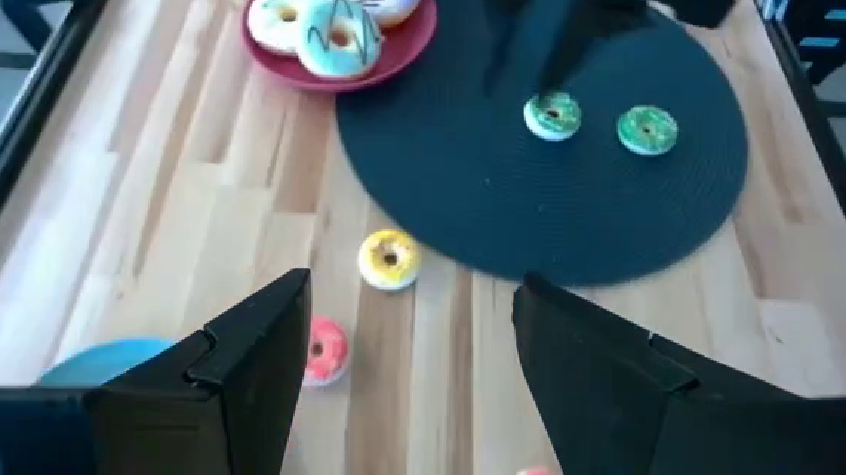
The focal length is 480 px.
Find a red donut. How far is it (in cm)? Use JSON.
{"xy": [329, 348], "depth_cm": 34.1}
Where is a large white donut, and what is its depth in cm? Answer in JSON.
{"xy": [341, 39], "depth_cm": 44.7}
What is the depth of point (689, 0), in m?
0.266
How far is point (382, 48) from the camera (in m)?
0.485
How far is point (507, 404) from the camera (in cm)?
33.7
